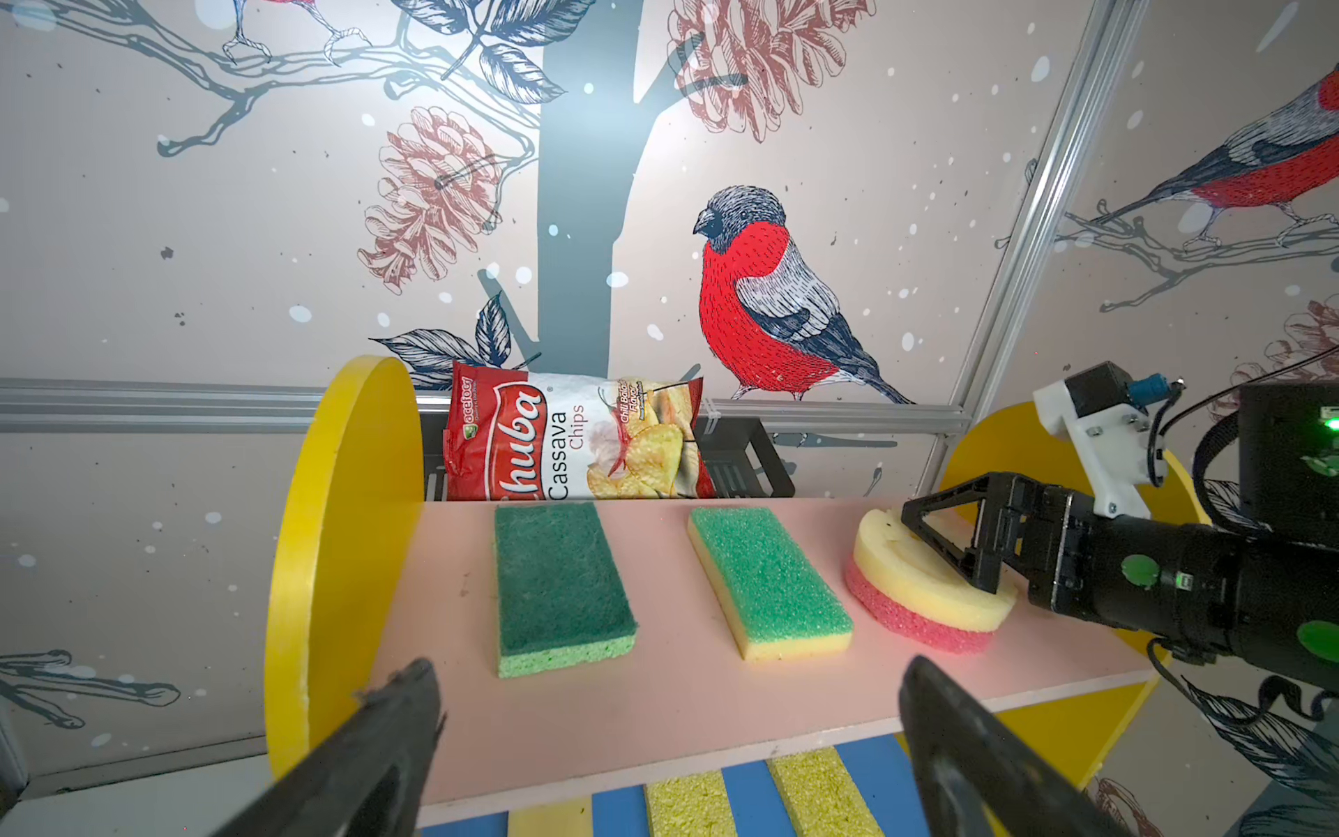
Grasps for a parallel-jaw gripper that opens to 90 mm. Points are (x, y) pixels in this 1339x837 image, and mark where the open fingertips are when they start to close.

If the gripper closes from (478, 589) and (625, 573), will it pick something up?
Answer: Yes

